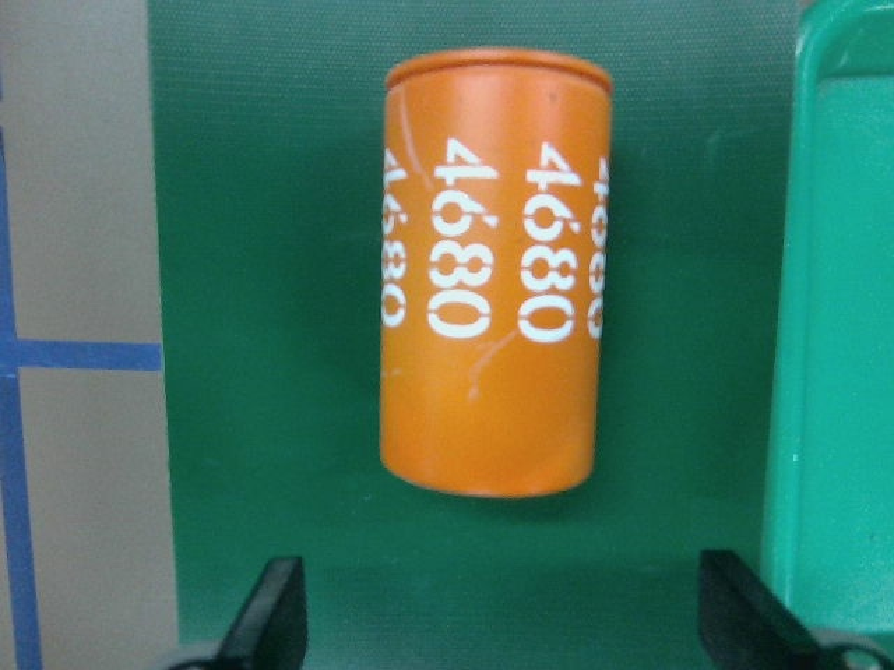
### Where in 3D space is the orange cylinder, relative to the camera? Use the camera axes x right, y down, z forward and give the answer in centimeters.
(0.8, -2.2, 12.2)

